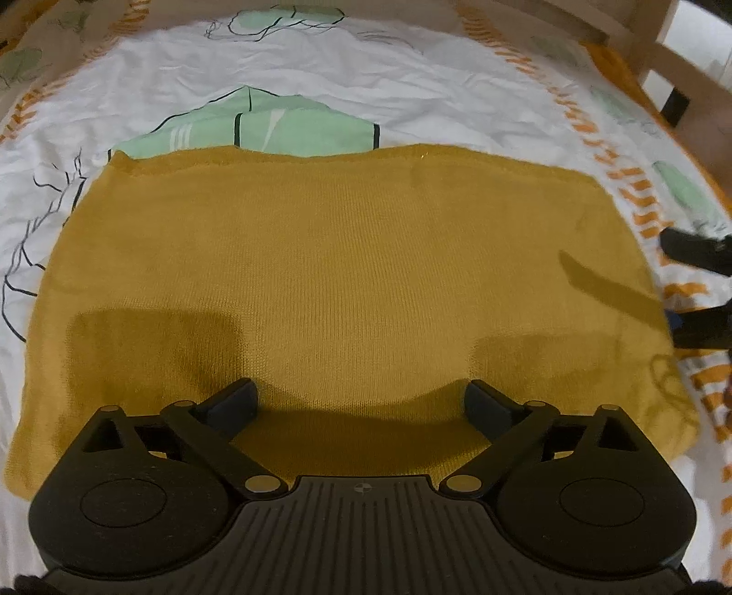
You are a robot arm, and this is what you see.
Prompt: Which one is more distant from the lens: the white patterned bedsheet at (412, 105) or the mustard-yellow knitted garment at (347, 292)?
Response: white patterned bedsheet

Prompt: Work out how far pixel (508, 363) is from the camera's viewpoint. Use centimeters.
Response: 15.0

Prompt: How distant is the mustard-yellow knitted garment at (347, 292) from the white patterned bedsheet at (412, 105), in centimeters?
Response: 21.8

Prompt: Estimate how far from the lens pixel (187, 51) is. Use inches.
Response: 13.9

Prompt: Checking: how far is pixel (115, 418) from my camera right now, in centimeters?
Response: 7.7

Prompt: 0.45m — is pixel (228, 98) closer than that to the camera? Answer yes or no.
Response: yes

